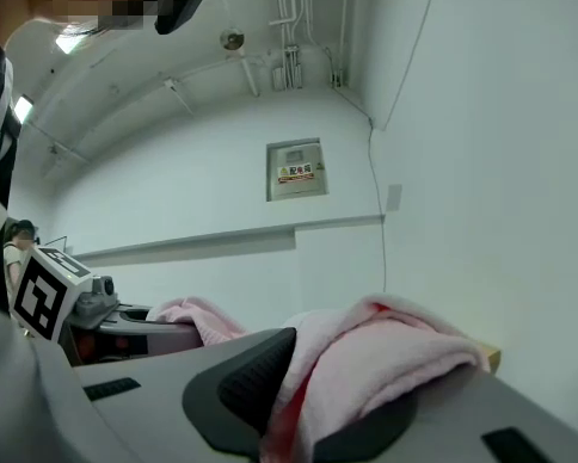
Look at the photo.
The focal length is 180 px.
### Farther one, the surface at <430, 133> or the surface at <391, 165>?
surface at <391, 165>

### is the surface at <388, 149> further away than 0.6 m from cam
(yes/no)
Yes.

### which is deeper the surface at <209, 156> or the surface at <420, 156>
surface at <209, 156>

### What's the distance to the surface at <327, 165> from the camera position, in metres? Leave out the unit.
1.43

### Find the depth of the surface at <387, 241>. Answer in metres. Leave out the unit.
1.22

